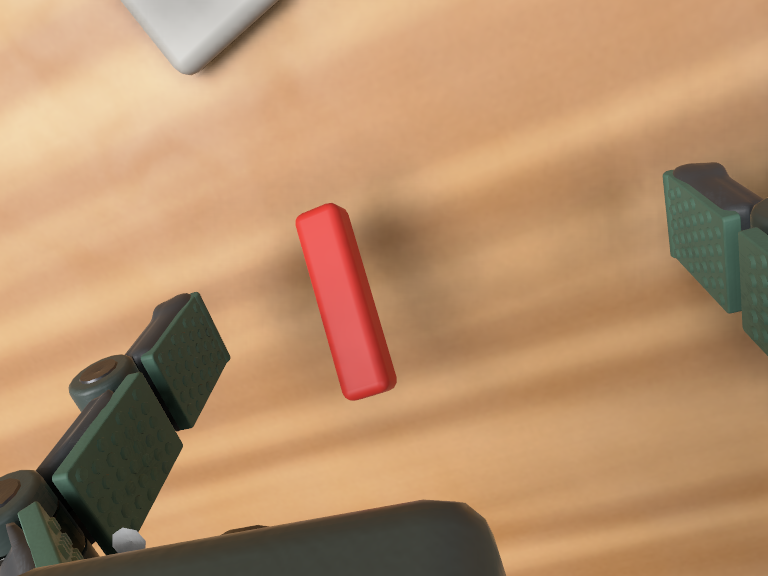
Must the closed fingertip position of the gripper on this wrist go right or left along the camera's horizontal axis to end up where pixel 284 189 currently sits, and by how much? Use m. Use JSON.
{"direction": "left", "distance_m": 0.044}

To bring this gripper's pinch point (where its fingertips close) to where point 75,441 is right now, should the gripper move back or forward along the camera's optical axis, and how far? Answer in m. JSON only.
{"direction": "back", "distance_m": 0.043}

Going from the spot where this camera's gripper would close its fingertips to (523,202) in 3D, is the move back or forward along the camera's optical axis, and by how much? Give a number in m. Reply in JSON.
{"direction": "forward", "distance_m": 0.021}

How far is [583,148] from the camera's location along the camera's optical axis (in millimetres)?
184

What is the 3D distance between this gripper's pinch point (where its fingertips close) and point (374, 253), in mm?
39

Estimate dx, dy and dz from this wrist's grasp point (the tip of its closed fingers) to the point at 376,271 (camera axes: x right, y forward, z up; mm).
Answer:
(-14, 37, 3)

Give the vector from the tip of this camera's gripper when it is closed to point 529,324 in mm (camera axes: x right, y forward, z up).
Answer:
(38, 38, -15)

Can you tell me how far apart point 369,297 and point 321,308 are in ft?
0.045

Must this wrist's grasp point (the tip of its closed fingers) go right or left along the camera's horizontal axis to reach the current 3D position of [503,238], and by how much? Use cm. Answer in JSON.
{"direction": "right", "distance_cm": 2.7}

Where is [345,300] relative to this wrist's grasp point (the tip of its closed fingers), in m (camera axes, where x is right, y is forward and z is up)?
(-0.022, -0.004, -0.006)

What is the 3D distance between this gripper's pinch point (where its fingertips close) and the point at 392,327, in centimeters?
4.9

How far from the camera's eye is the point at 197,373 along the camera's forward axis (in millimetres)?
171

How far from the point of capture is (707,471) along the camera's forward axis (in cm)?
22.3

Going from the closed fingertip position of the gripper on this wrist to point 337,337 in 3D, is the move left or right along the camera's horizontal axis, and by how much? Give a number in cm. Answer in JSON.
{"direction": "left", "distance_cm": 2.4}

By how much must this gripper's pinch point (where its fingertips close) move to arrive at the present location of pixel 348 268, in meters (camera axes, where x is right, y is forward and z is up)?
(-0.021, -0.003, 0.003)

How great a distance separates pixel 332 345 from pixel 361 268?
23 millimetres

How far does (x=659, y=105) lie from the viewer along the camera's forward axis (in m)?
0.176

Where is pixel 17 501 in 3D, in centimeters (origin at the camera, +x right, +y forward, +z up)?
(-6.7, 11.2, -3.9)

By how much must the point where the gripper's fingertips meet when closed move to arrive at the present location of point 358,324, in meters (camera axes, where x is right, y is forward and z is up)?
(-0.018, -0.006, -0.012)

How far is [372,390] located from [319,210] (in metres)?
0.052
